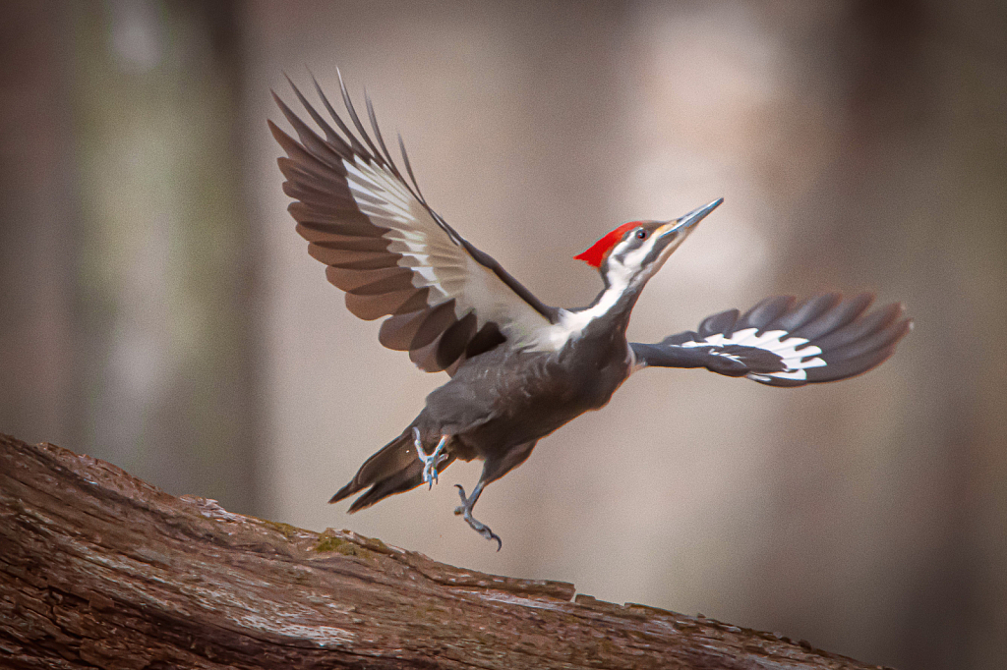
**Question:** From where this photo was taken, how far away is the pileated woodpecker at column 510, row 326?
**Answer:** 87.1 centimeters.

